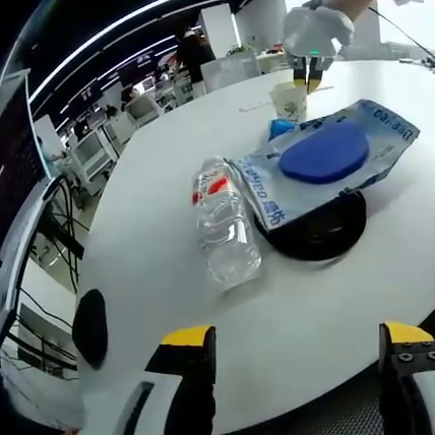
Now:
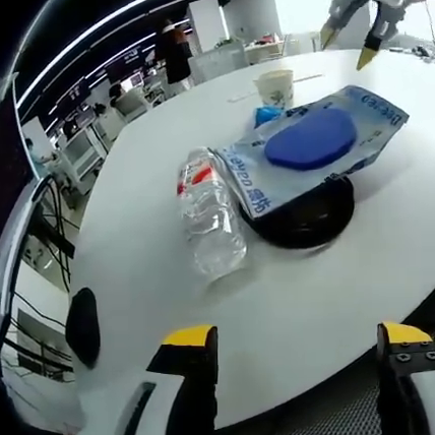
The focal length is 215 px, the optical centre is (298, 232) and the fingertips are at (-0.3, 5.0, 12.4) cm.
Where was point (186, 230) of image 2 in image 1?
[201, 238]
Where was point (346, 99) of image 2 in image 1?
[358, 113]
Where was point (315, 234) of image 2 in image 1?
[327, 246]
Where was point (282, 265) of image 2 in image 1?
[295, 277]
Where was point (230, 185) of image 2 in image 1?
[245, 196]
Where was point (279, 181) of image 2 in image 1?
[293, 194]
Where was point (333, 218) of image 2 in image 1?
[346, 231]
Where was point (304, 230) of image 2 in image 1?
[316, 242]
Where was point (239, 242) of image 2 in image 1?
[254, 253]
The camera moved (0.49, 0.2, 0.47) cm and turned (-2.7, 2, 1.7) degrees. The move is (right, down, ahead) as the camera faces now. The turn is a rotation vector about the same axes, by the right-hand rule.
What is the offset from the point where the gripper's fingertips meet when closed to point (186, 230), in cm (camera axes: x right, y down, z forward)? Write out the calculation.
Match in image 1: (201, 238)
Lens distortion: too large to triangulate
Estimated depth ≈ 16.6 cm
Right of the camera ≈ -9.5 cm
Down from the camera ≈ -0.2 cm
Offset = (right, down, depth) - fingertips = (-9.5, -0.2, 16.6) - (-0.3, 5.0, 12.4) = (-9.2, -5.2, 4.2) cm
Between the fingers? no
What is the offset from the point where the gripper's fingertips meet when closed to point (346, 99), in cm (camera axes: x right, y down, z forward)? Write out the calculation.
Match in image 1: (358, 113)
Lens distortion: too large to triangulate
Estimated depth ≈ 23.3 cm
Right of the camera ≈ 6.1 cm
Down from the camera ≈ -17.0 cm
Offset = (right, down, depth) - fingertips = (6.1, -17.0, 23.3) - (-0.3, 5.0, 12.4) = (6.4, -22.0, 10.9) cm
Between the fingers? no
